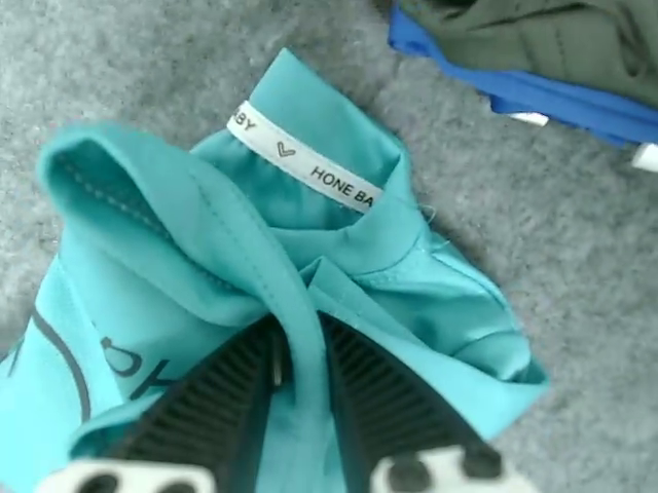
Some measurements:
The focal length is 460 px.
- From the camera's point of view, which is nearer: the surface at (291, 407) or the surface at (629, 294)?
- The surface at (291, 407)
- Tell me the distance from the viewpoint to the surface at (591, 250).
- Approximately 159mm
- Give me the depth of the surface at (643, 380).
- Approximately 166mm
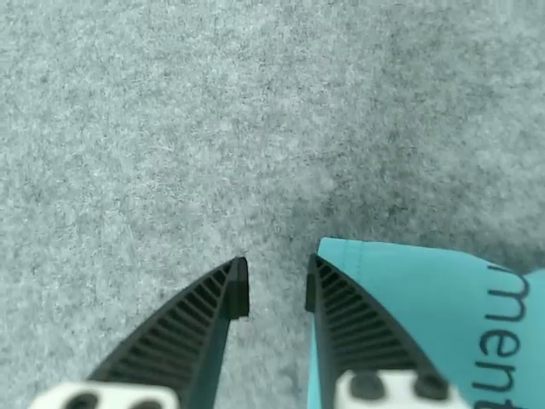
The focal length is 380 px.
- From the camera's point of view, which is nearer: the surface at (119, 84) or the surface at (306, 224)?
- The surface at (306, 224)
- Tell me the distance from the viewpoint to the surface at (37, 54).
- Approximately 217mm
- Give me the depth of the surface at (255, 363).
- Approximately 169mm
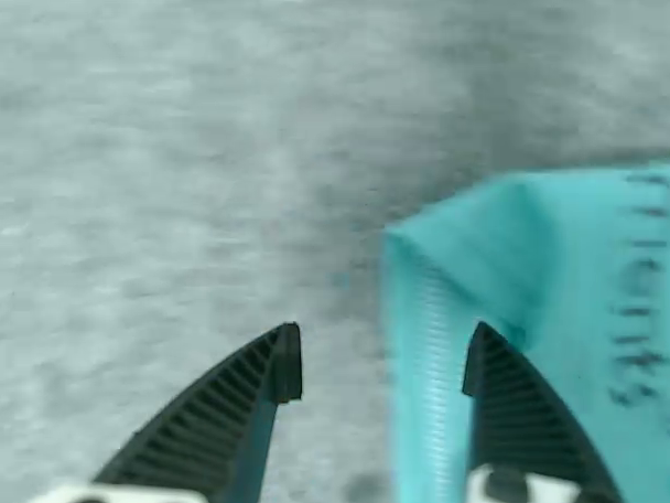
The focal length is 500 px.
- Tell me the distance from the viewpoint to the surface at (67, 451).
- Approximately 171mm
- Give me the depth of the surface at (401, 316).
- Approximately 159mm
